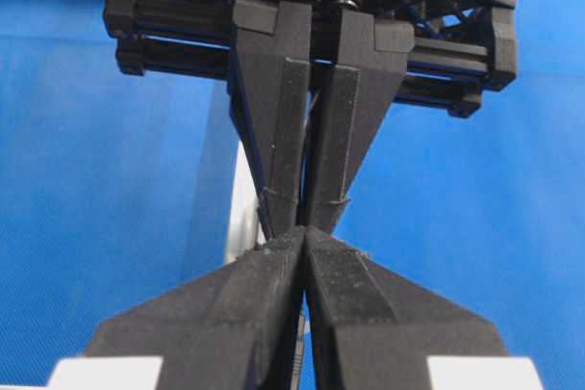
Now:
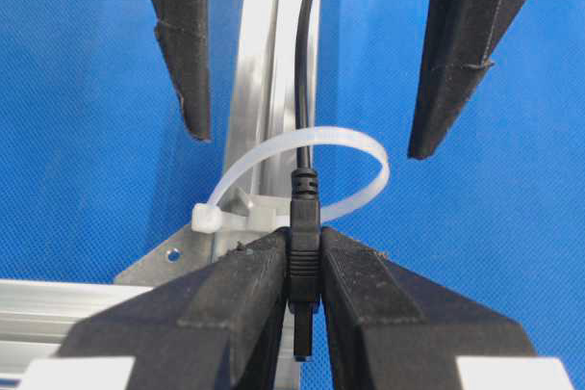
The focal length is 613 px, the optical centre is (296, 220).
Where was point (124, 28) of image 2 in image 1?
[138, 181]
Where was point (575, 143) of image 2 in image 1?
[511, 270]
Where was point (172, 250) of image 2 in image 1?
hidden
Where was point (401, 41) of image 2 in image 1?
[365, 190]
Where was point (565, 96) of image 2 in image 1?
[501, 233]
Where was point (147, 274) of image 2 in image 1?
hidden
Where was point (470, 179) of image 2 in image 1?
hidden
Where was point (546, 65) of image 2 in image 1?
[484, 207]
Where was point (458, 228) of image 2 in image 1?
hidden
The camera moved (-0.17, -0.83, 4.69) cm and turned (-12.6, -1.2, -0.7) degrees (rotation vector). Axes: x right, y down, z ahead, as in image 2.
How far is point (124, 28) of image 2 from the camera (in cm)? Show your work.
In image 1: (138, 181)
Lens distortion: small
Corrected for the turn = (138, 181) rotated by (12.6, 1.2, 0.7) degrees = (147, 40)
Disparity in x = 147 - 124 = 23 px
Pixels from centre = 147 - 296 = -149 px
Depth = (focal length * move right - pixels from centre * move ahead) / disparity = (613 * (-0.17) - (-149) * 4.69) / 23 = (-104.21 - (-698.81)) / 23 = 594.6 / 23 = 25.9 cm
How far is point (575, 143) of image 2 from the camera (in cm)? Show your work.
In image 1: (511, 270)
Lens distortion: small
Corrected for the turn = (511, 270) rotated by (12.6, 1.2, 0.7) degrees = (527, 137)
Disparity in x = 527 - 575 = -48 px
Pixels from centre = 527 - 296 = 231 px
Depth = (focal length * move right - pixels from centre * move ahead) / disparity = (613 * (-0.17) - 231 * 4.69) / (-48) = (-104.21 - 1083.39) / (-48) = -1187.6 / (-48) = 24.7 cm
